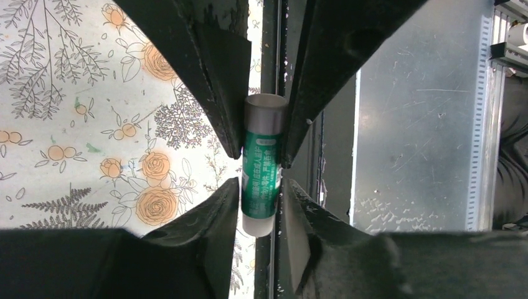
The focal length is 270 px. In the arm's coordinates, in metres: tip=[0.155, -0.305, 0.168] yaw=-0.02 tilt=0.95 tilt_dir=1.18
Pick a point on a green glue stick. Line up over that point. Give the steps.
Green glue stick: at (266, 105)
Spot straight below the gripper: (261, 186)
Offset right in the image: about -0.016 m
Offset up in the image: about 0.038 m
Image right, in the arm's axes = (cos(yaw), sin(yaw)) = (cos(-0.02), sin(-0.02)) = (1.000, -0.020)
Image up, in the arm's axes = (-sin(yaw), cos(yaw)) = (0.020, 1.000)
Move = offset right * image right + offset up * image up = -0.016 * (1.000, -0.020) + 0.038 * (0.020, 1.000) = (-0.015, 0.038) m
Goal = tip + move = (0.155, -0.305) + (-0.015, 0.038) = (0.140, -0.267) m
Distance to move = sqrt((-0.015)^2 + 0.038^2) = 0.041 m
Lined up before moving (within 0.02 m)? 0.041 >= 0.02, so no
